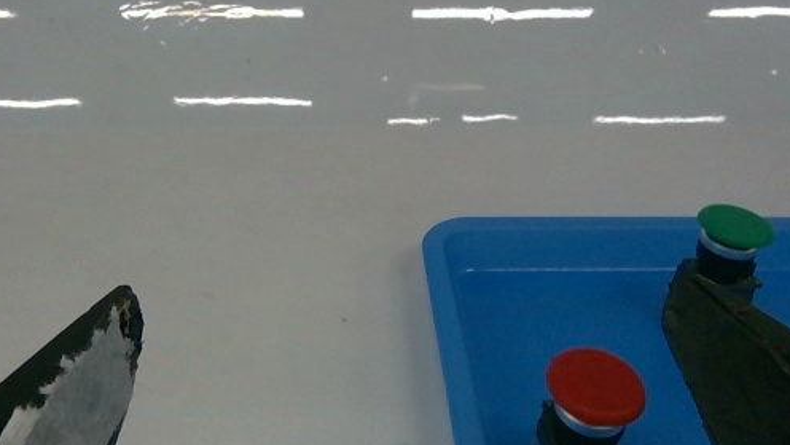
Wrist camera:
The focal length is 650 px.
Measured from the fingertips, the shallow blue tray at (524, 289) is 0.34 meters away.
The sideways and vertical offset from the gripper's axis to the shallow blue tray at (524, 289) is 0.10 meters right and 0.21 meters down.
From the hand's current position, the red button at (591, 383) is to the right.
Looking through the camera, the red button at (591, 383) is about 0.26 meters away.
